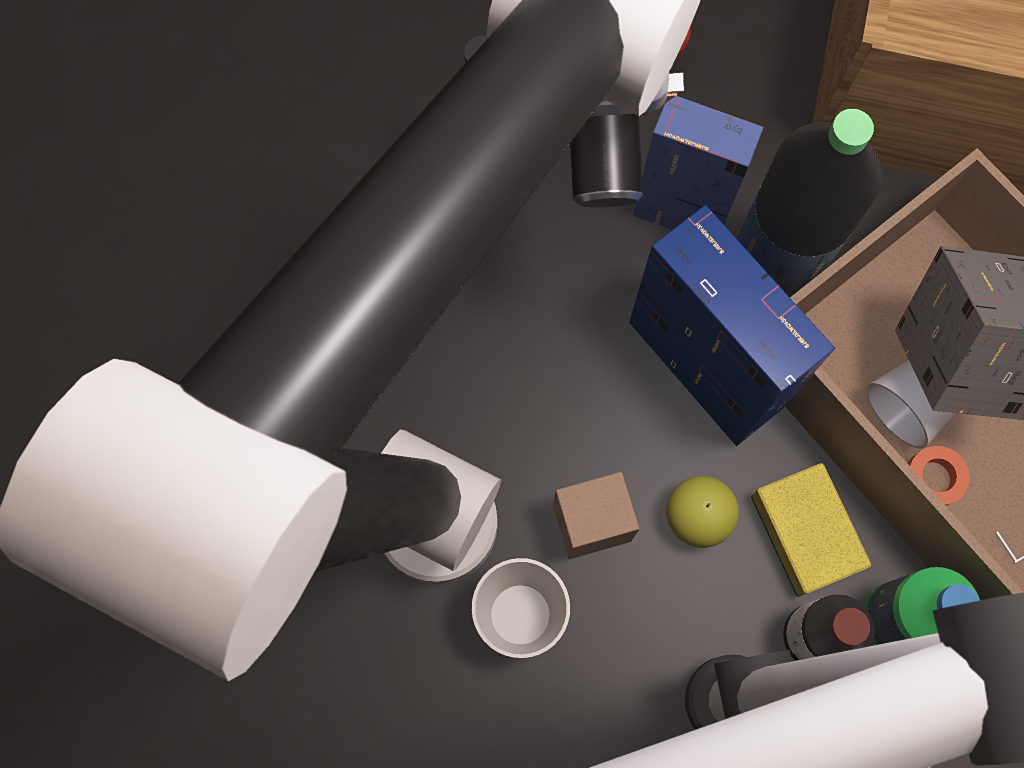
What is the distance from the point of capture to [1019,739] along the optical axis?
0.510m

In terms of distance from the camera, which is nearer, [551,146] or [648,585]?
[551,146]

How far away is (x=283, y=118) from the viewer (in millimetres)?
1277

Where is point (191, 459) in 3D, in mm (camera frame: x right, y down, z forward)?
(-110, 26, 427)

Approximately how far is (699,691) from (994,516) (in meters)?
0.330

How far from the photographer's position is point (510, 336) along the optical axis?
121.7 cm

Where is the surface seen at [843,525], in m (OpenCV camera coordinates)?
(0.301, 0.128, 1.131)

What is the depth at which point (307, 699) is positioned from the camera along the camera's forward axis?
1128 millimetres

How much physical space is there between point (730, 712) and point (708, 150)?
0.465 m

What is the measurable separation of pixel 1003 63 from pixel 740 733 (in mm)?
744

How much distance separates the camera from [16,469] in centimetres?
42.3

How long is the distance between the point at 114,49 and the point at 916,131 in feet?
2.670

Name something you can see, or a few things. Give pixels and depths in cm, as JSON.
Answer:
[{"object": "cup", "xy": [520, 608], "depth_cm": 114.5}]

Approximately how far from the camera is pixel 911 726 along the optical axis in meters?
0.527

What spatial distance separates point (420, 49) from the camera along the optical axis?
1.297 m

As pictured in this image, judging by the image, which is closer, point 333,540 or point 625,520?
point 333,540

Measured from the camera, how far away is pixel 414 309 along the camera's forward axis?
20.24 inches

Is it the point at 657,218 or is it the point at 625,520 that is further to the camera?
the point at 657,218
